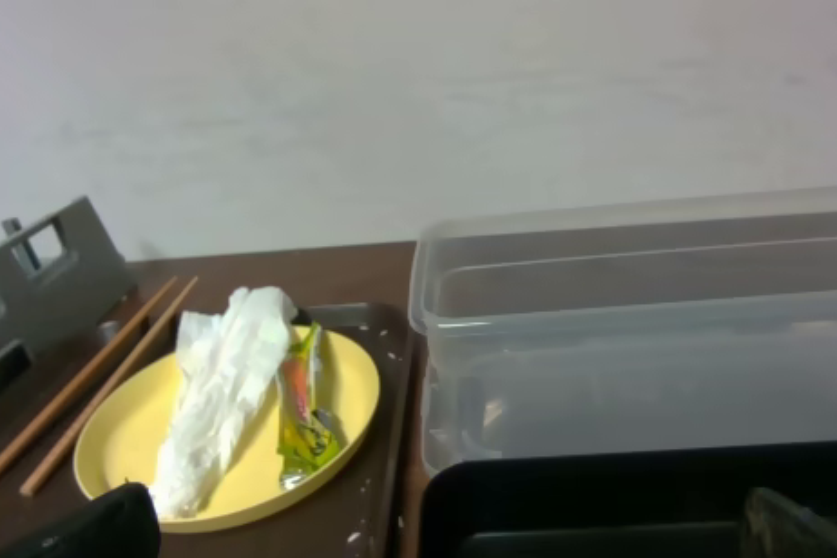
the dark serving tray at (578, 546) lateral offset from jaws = Right by 7 cm.
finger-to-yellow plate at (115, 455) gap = 33 cm.
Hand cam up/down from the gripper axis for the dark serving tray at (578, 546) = Down.
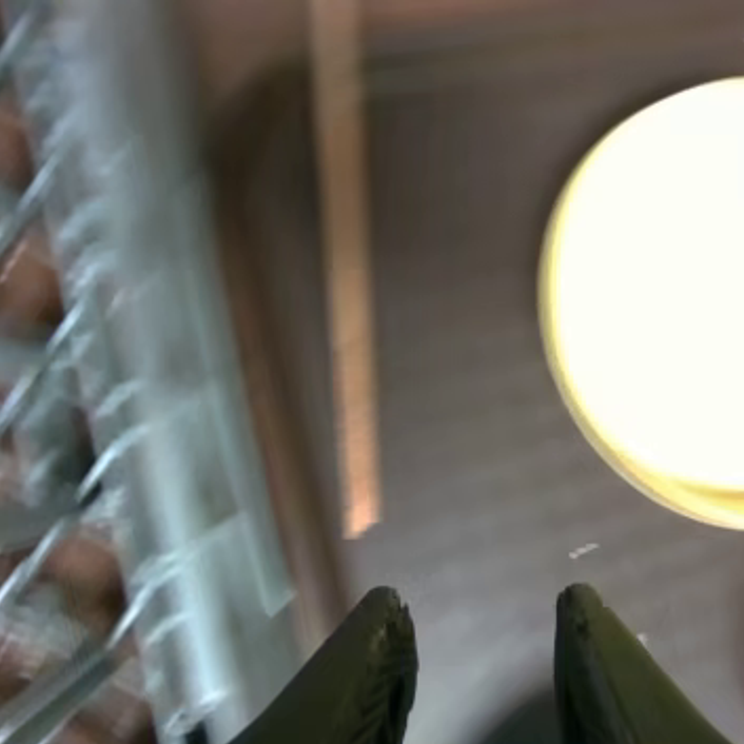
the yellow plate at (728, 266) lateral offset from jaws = Right by 11 cm.
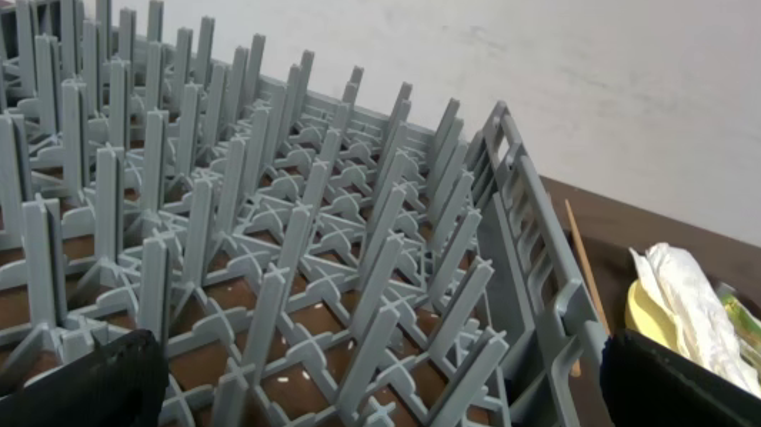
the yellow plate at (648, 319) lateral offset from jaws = Right by 24 cm.
